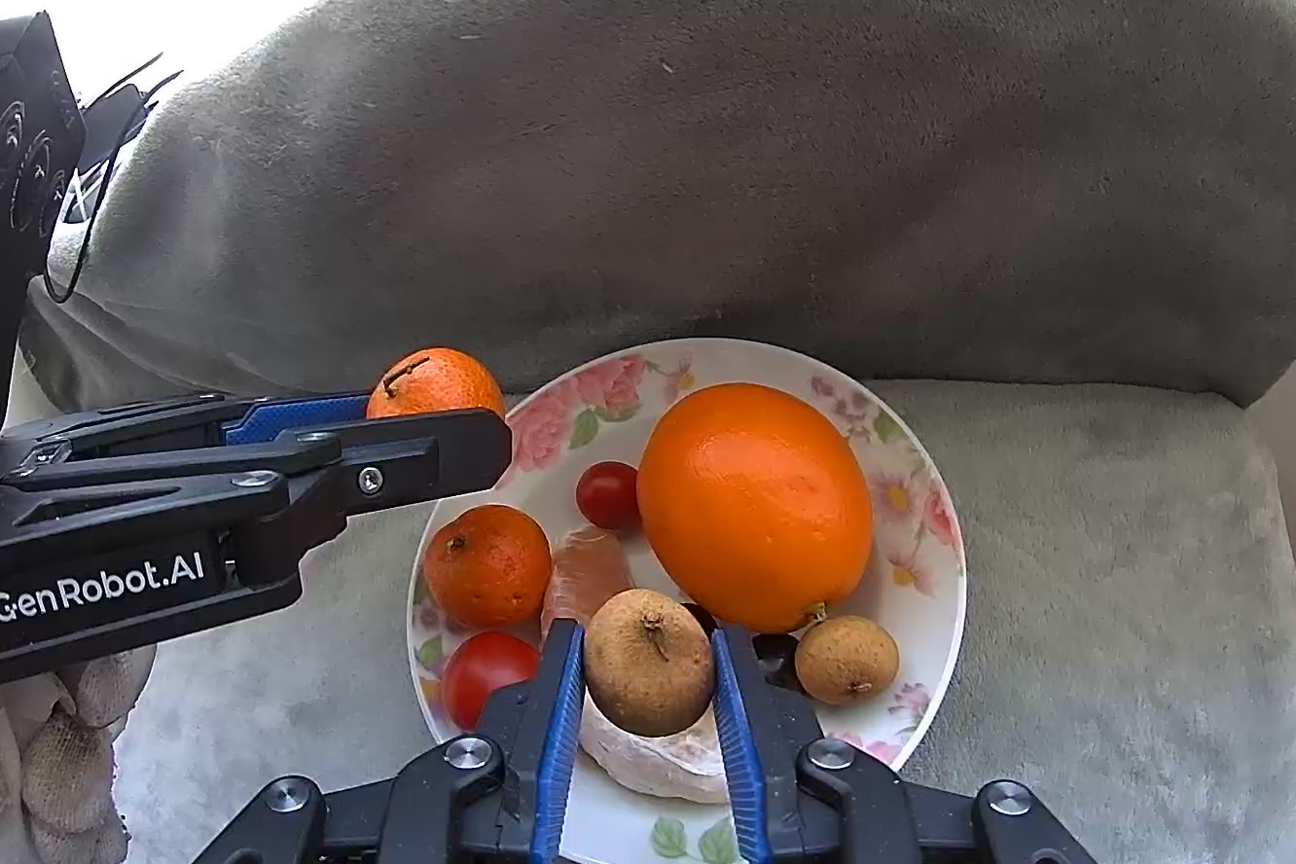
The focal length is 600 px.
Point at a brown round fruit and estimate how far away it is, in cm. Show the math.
Location: (646, 648)
Opposite edges: (584, 663), (712, 663)
Size in the image = 712 - 584 = 128 px
Real size ~ 2.3 cm
Distance from the camera = focal length * real size / size in the image = 600 * 2.3 / 128 = 10.8 cm
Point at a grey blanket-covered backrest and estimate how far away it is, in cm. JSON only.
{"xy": [889, 126], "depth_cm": 13.1}
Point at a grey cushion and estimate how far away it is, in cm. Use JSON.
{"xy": [1133, 670], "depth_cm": 14.4}
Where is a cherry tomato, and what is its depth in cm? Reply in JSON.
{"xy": [489, 662], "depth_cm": 16.2}
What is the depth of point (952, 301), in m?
0.18
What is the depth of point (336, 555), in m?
0.25
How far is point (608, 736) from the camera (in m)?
0.15
